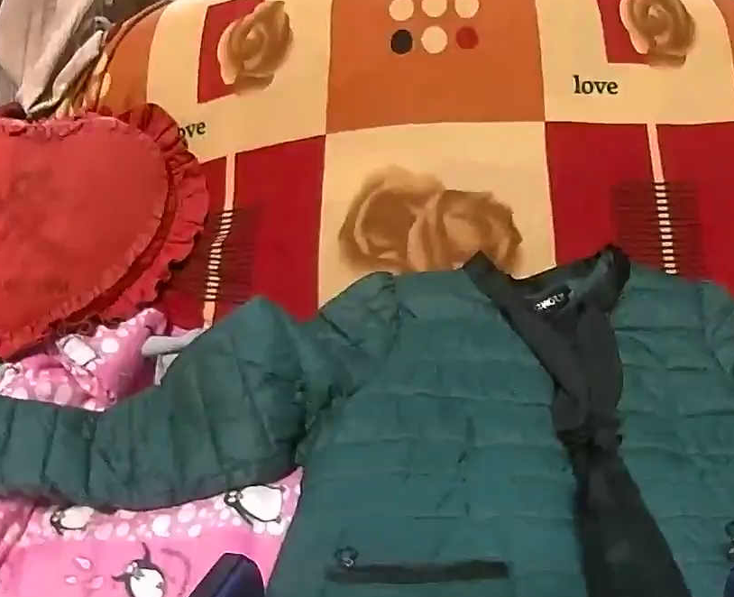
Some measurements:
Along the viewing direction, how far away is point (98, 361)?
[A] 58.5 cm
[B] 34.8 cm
A
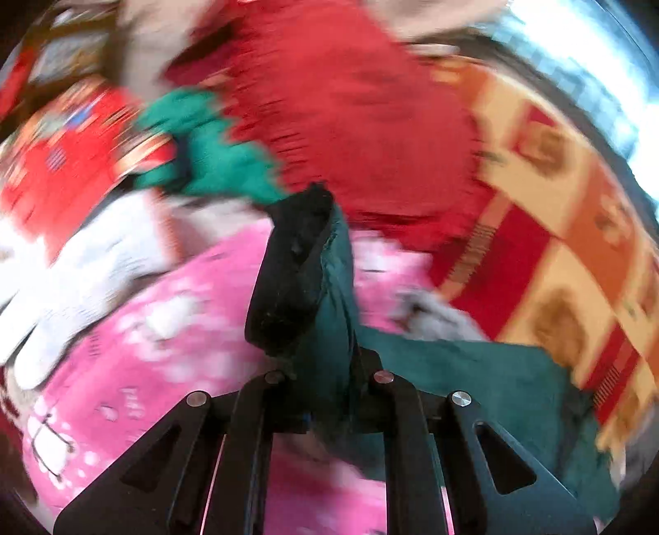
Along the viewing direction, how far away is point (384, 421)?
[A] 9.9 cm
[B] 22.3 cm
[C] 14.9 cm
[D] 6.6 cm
D
